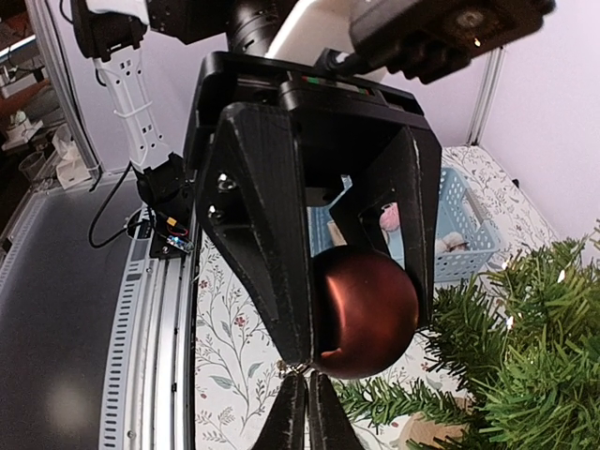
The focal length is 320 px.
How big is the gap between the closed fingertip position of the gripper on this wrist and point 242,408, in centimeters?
32.5

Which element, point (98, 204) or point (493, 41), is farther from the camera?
point (98, 204)

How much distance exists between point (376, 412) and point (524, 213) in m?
0.58

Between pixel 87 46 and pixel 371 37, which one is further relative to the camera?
pixel 87 46

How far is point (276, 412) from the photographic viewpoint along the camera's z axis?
0.230ft

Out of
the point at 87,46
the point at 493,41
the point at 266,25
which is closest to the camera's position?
the point at 493,41

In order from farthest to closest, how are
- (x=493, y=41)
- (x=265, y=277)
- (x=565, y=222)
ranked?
(x=565, y=222)
(x=265, y=277)
(x=493, y=41)

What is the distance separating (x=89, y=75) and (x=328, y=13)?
27.74 inches

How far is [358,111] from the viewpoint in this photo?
10.9cm

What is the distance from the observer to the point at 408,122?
0.394 ft

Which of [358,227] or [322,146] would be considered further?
[358,227]

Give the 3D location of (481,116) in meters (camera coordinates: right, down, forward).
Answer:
(0.490, -0.291, 0.745)

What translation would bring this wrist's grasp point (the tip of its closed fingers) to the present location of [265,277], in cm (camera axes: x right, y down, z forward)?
(-1.4, -3.3, 1.8)

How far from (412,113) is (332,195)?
0.06 m

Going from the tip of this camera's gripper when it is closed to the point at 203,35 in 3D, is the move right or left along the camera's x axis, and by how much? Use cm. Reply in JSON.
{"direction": "left", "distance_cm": 6.5}

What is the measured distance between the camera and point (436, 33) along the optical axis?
6.9 centimetres

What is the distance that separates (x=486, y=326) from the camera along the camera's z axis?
180 millimetres

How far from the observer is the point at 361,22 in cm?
7.3

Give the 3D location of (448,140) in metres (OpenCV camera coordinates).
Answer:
(0.409, -0.232, 0.807)

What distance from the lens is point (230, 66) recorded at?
98 millimetres

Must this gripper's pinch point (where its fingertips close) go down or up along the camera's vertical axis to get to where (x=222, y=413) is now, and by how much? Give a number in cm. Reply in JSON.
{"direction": "down", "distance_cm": 18.8}

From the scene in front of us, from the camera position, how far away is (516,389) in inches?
3.02

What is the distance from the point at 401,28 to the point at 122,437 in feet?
1.60

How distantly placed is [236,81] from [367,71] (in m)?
0.04

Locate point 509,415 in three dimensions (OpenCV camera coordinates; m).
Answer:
(0.063, 0.058, 0.070)

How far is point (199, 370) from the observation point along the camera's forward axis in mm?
387

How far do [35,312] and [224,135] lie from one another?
61.7 cm
